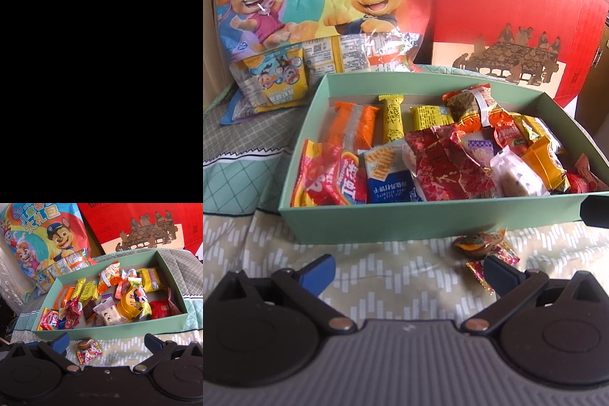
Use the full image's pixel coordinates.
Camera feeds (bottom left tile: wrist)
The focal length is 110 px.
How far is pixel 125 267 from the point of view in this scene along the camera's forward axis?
0.37 metres

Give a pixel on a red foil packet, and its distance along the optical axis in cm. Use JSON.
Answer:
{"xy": [71, 313], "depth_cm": 27.1}

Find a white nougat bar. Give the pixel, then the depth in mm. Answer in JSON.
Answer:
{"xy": [110, 313], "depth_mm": 248}

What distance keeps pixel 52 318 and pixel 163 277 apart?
34.3 centimetres

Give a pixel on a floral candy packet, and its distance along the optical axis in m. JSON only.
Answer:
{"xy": [90, 353], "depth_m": 0.235}

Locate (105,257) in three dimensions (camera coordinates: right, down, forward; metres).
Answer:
(0.014, -0.200, 0.469)

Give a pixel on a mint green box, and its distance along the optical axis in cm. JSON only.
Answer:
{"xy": [118, 328], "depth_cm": 20.2}

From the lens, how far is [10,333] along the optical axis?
2.665 ft

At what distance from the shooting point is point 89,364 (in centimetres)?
22.9

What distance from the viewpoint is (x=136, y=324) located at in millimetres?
187

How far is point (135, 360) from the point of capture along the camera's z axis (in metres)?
0.19

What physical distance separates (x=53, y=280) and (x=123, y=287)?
1.021ft

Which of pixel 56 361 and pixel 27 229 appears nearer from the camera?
pixel 56 361

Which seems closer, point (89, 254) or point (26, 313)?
point (89, 254)

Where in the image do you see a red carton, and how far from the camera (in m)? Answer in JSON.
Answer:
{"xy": [141, 223], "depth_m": 0.340}

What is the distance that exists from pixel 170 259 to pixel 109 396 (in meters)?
0.41

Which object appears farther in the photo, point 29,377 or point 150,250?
point 150,250

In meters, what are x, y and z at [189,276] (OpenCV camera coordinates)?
(0.249, -0.082, 0.256)

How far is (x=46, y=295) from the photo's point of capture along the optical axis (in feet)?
1.60

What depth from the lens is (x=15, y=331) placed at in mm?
449

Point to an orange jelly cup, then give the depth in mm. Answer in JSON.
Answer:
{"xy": [84, 344], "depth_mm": 247}

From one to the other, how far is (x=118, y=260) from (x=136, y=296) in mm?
162

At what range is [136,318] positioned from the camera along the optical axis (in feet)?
0.79
